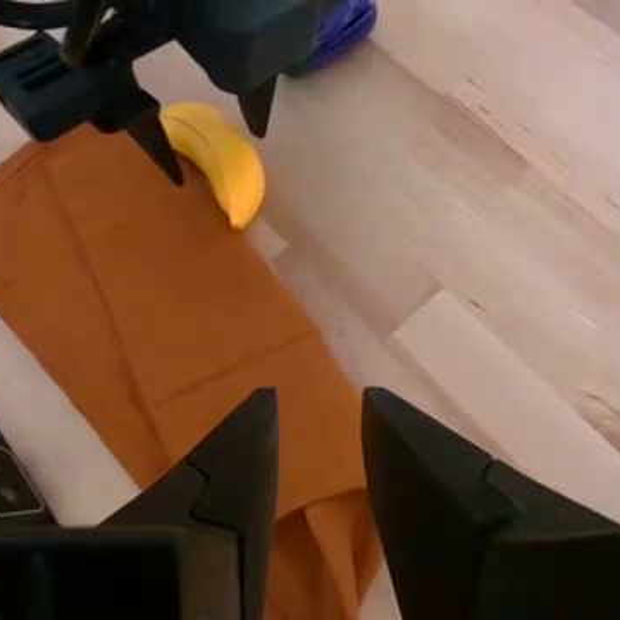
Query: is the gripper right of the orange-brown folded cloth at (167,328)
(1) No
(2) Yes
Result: 2
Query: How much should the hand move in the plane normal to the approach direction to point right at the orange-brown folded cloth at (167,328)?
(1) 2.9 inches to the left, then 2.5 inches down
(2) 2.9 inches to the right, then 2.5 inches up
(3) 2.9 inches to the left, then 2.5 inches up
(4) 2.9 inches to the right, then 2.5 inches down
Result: 1
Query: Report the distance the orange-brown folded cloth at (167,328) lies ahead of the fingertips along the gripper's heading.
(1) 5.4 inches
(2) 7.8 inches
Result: 2
